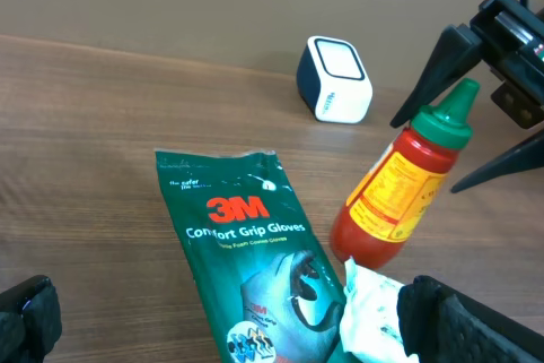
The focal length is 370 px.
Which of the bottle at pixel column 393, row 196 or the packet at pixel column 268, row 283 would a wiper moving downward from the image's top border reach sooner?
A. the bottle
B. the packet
A
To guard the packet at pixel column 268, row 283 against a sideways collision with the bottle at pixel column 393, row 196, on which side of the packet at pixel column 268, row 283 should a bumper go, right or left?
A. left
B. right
B
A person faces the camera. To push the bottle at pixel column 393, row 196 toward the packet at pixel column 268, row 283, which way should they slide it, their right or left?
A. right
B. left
A
